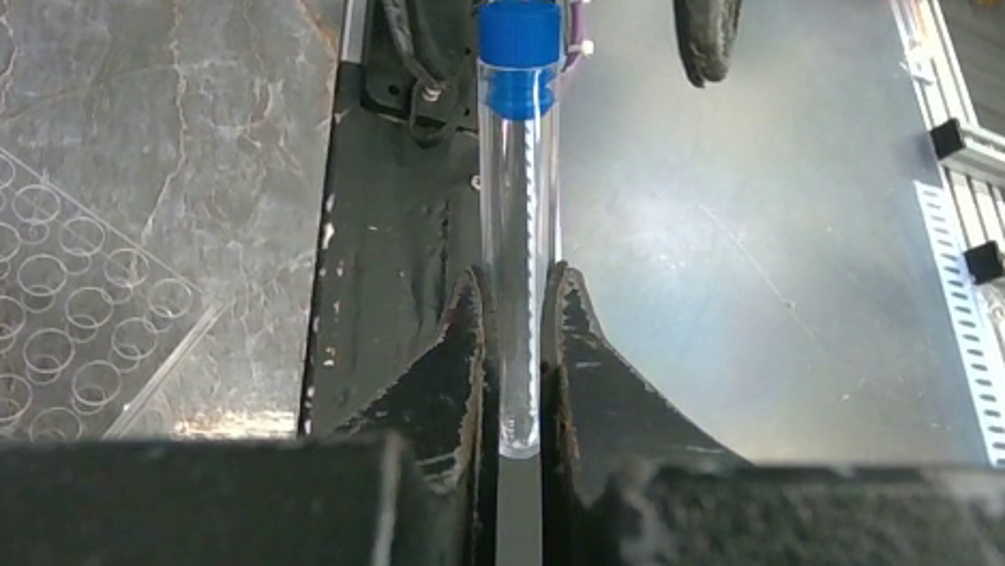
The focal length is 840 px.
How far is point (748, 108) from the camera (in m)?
0.595
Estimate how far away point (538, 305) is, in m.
0.128
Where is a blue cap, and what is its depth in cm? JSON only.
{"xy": [519, 31], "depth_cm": 12.5}
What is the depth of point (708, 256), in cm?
50.6
